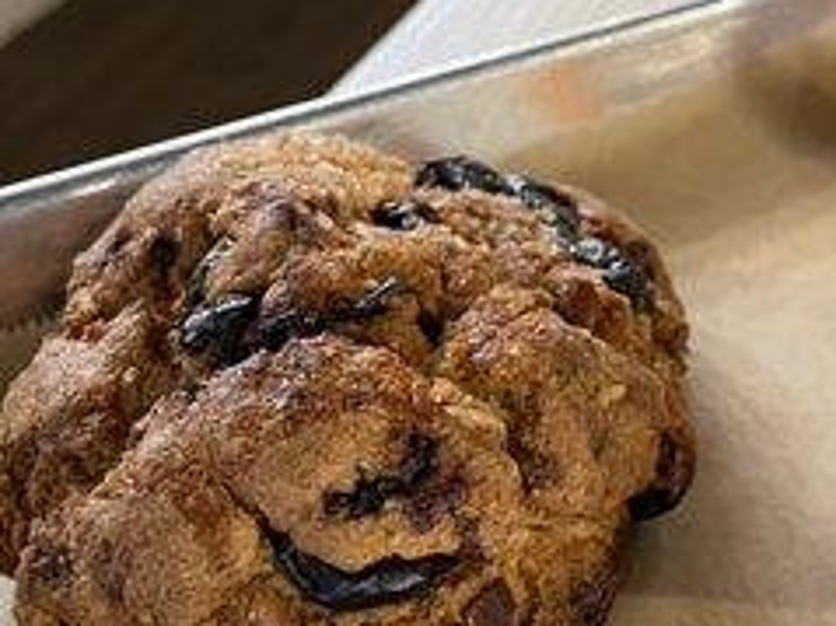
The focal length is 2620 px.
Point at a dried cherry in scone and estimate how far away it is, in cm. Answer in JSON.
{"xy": [358, 582], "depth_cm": 38.6}
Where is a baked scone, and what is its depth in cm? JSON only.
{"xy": [341, 438], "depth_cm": 39.0}
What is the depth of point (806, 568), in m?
0.424
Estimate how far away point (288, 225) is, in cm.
42.2
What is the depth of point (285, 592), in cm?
38.7
